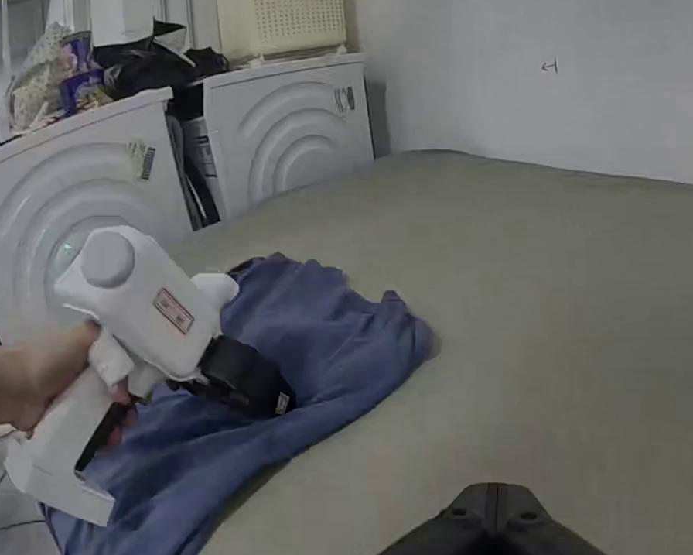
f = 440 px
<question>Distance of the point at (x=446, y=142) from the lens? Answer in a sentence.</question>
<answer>Looking through the camera, the point at (x=446, y=142) is about 134.1cm away.</answer>
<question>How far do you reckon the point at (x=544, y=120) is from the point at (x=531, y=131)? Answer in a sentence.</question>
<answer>The 3D distance between the point at (x=544, y=120) and the point at (x=531, y=131) comes to 5.1cm.</answer>
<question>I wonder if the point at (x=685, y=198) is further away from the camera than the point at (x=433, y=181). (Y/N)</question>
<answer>N</answer>
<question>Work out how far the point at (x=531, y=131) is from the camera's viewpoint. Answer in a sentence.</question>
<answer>The picture puts the point at (x=531, y=131) at a depth of 108.7cm.</answer>
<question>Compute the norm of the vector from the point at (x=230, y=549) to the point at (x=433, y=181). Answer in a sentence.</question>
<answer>Measured in 3D, the distance from the point at (x=230, y=549) to the point at (x=433, y=181) is 88.3cm.</answer>
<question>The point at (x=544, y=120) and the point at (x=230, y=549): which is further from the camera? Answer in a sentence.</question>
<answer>Of the point at (x=544, y=120) and the point at (x=230, y=549), the one farther from the camera is the point at (x=544, y=120).</answer>
